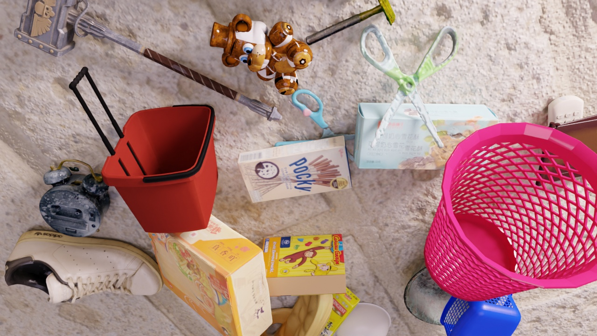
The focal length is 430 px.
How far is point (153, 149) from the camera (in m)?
0.464
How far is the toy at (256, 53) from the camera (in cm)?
50.4
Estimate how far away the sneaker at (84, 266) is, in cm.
68.3
